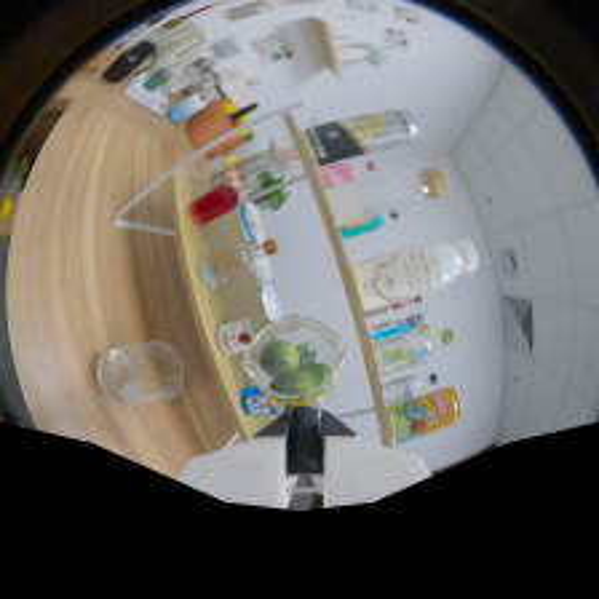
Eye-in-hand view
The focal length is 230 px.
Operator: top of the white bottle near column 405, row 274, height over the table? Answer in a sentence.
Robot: Measured up from the table, the highest point of the white bottle near column 405, row 274 is at 46.2 centimeters.
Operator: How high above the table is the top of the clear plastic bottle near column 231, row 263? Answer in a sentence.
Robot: Measured up from the table, the highest point of the clear plastic bottle near column 231, row 263 is at 24.6 centimeters.
